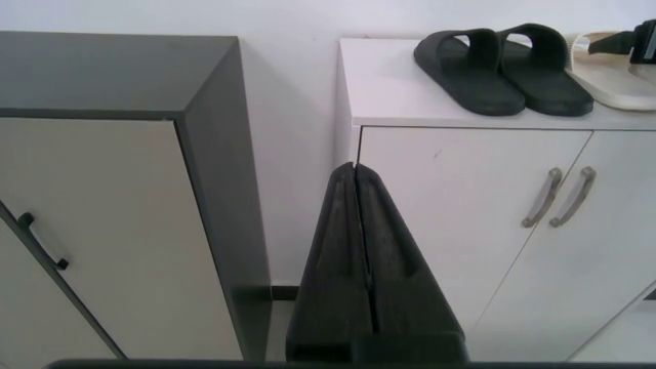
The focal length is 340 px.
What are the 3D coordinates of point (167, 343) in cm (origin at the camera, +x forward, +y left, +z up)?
(52.8, 25.4, -24.7)

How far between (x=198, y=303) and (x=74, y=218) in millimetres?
187

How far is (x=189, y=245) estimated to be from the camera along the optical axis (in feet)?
1.171

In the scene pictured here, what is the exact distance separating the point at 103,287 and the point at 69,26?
12.86 inches

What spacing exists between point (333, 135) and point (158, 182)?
298 mm

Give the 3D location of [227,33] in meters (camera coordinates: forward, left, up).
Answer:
(0.420, 0.126, 0.196)

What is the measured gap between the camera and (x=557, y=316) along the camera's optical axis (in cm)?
48.0

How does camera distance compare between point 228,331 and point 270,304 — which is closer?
point 228,331

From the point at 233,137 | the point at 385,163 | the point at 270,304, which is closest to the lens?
the point at 385,163

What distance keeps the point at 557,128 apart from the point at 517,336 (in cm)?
41.7

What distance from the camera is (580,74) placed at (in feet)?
1.014

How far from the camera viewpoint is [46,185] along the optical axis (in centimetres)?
29.3

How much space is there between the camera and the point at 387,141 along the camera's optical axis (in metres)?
0.256

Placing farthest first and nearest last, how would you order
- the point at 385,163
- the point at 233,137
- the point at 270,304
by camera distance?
the point at 270,304
the point at 233,137
the point at 385,163

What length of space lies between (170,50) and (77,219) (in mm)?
200

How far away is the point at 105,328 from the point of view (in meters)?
0.491

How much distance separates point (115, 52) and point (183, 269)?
0.816 ft

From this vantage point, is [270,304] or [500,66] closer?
[500,66]

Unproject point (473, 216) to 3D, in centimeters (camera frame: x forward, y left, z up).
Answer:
(32.1, -14.0, -2.7)

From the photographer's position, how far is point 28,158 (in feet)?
0.895

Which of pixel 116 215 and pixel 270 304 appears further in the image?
pixel 270 304

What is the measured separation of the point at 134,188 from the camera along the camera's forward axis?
298mm

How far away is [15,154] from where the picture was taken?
0.270m
